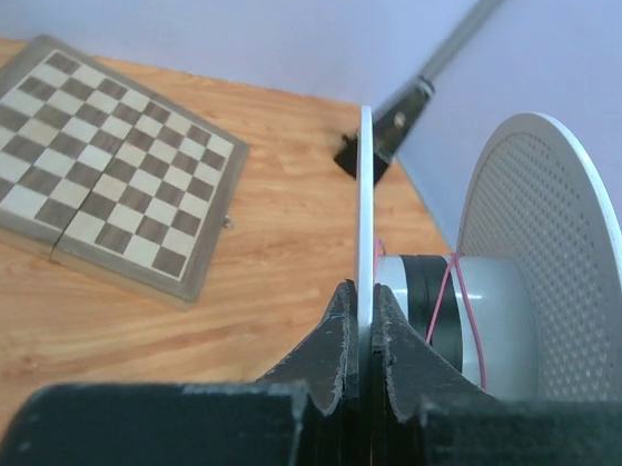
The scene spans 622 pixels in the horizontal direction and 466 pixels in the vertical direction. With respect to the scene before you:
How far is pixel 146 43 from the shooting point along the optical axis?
72.5 cm

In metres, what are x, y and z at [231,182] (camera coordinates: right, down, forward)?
(-0.105, -0.068, 0.670)

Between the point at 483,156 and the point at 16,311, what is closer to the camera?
the point at 483,156

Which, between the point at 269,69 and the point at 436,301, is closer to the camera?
the point at 436,301

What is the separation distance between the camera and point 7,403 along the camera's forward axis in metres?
0.423

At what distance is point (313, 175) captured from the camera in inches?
32.10

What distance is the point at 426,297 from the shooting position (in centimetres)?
16.9

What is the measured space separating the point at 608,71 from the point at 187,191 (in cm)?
68.5

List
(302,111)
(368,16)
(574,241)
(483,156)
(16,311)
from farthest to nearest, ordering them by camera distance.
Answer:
1. (302,111)
2. (368,16)
3. (16,311)
4. (483,156)
5. (574,241)

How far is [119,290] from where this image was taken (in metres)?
0.527

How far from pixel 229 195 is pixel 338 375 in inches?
23.12

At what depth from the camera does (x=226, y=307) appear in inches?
22.88

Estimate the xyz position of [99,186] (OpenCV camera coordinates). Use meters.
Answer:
(-0.229, -0.051, 0.558)

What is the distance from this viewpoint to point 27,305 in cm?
47.5

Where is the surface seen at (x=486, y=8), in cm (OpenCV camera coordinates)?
(33.5, -43.1, 88.7)

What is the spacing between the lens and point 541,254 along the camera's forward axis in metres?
0.155

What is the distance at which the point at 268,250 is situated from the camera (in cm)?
66.7

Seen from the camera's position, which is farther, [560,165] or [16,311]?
[16,311]

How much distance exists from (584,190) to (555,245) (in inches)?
0.92

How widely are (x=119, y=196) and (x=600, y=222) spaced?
531mm

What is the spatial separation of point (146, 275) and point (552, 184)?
456 millimetres

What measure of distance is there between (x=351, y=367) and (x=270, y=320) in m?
0.522

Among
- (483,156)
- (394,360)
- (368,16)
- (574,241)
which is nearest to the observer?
(394,360)
